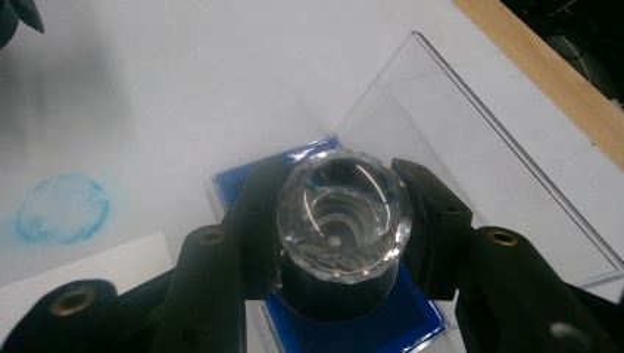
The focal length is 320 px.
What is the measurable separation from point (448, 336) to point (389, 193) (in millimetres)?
140

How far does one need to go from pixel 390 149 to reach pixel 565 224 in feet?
0.449

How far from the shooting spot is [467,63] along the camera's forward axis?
302 millimetres

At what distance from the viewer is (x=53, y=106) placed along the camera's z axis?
0.220 metres

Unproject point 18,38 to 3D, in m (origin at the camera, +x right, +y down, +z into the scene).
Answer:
(-0.224, -0.105, 0.244)

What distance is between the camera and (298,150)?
21.3 centimetres

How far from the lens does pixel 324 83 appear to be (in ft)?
0.870

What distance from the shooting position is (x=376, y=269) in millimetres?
80

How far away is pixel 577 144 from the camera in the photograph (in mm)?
271

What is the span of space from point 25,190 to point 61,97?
73 mm

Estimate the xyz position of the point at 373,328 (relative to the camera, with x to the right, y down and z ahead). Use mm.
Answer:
(32, 79, 165)

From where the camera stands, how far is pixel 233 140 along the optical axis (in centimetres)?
22.6

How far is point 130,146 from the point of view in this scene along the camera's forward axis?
21.3 cm

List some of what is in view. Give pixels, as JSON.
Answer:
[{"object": "open clear case", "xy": [477, 161]}]

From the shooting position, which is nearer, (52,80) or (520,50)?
(52,80)

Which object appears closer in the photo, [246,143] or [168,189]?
[168,189]

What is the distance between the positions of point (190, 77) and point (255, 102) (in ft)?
0.181

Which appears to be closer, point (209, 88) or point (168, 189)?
point (168, 189)
